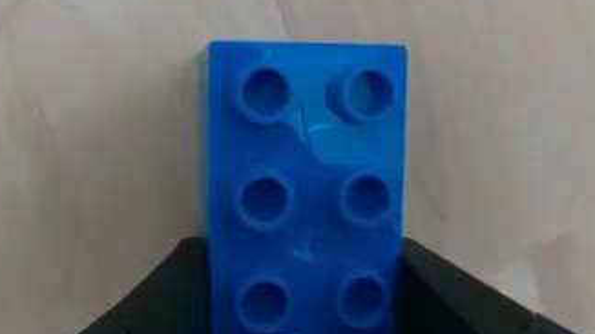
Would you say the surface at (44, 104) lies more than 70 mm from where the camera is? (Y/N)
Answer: Y
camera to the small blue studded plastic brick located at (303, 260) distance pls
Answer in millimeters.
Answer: 96
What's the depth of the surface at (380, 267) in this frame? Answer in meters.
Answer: 0.098
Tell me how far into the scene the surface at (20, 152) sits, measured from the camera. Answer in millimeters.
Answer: 103
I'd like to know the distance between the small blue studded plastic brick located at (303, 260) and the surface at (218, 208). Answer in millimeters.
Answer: 16
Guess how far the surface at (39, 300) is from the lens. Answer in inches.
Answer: 4.2
